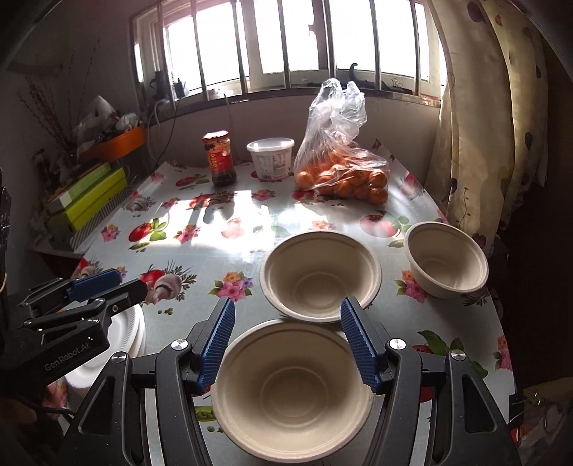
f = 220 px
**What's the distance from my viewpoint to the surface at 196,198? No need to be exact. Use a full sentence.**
The image puts the surface at 196,198 at a depth of 503 millimeters.

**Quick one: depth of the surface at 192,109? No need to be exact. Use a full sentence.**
From the look of it, the surface at 192,109 is 609 millimeters from the camera.

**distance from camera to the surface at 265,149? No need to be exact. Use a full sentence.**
The surface at 265,149 appears at a camera distance of 467 millimeters.

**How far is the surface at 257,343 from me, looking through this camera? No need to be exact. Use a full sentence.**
The camera sees the surface at 257,343 at a depth of 186 millimeters.

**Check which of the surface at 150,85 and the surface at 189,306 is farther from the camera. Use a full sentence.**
Seen from the camera, of the surface at 150,85 and the surface at 189,306 the further one is the surface at 150,85.

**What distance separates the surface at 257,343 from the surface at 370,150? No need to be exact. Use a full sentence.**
Taking depth into account, the surface at 257,343 and the surface at 370,150 are 630 millimeters apart.

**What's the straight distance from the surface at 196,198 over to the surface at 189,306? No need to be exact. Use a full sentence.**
Going straight from the surface at 196,198 to the surface at 189,306 covers 324 millimeters.

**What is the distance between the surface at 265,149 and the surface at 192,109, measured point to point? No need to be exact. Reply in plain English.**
Straight-line distance, the surface at 265,149 to the surface at 192,109: 399 millimeters.

